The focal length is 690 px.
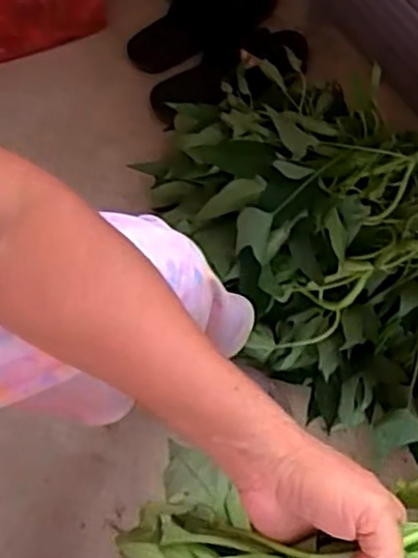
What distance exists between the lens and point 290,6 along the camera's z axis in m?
1.185

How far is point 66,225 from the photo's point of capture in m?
0.374

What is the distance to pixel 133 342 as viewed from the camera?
1.251 feet

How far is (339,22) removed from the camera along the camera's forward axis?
3.689ft

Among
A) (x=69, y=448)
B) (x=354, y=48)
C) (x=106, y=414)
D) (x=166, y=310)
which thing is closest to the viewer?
(x=166, y=310)

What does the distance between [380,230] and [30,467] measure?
1.648ft

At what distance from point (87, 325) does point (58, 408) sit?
21.5 cm

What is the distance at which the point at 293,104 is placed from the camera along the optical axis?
0.859 m

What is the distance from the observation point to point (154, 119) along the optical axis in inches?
41.13

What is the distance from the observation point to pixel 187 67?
3.458ft

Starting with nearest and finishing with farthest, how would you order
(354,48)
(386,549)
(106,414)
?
(386,549) → (106,414) → (354,48)

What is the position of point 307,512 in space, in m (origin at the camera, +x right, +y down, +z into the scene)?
(0.053, 0.123, 0.372)

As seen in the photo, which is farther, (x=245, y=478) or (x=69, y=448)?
(x=69, y=448)

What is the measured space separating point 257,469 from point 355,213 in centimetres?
45.8

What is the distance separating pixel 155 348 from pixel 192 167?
1.742ft

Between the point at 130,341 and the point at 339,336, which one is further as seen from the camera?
the point at 339,336

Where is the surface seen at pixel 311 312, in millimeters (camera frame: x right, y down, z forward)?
(125, 40, 833)

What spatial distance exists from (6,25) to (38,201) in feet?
2.768

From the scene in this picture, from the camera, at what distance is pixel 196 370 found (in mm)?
389

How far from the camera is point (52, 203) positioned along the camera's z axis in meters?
0.376

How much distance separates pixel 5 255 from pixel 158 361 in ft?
0.331

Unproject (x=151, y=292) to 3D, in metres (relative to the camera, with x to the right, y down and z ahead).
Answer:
(-0.033, 0.007, 0.396)

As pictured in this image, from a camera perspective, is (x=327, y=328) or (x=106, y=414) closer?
(x=106, y=414)
